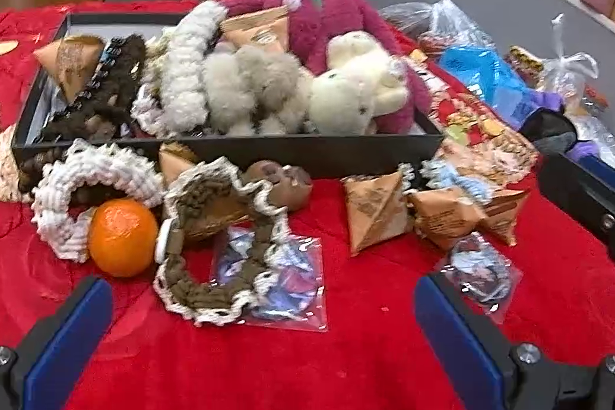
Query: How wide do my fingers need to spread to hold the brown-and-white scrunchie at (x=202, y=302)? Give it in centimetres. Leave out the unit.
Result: 5.7
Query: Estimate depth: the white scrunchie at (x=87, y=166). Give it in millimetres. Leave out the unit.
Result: 162
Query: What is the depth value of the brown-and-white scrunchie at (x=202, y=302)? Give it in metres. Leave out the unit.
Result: 0.161
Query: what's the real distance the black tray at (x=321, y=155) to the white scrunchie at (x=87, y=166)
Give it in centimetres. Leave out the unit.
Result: 14.8
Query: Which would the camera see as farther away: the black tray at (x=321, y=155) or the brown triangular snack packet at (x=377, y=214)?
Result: black tray
